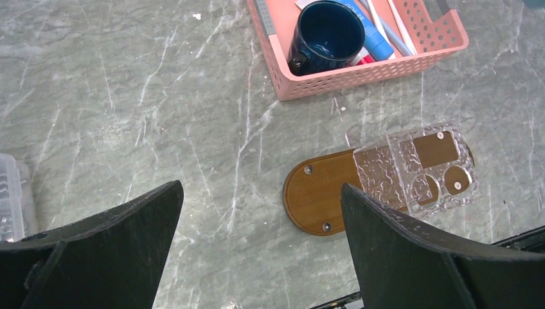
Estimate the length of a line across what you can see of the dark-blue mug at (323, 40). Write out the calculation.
Real size ≈ 8.9 cm
Opposite edges: (294, 33), (360, 49)
Size in the image = √((360 - 294)² + (49 - 33)²) = 68 px
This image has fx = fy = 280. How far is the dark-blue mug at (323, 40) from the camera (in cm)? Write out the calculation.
Depth = focal length · real size / size in the image = 280 · 8.9 / 68 = 36.6 cm
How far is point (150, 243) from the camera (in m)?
0.110
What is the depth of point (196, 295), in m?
0.328
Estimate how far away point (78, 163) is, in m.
0.334
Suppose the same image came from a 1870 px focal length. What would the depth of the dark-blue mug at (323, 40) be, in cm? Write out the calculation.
Depth = focal length · real size / size in the image = 1870 · 8.9 / 68 = 244.8 cm
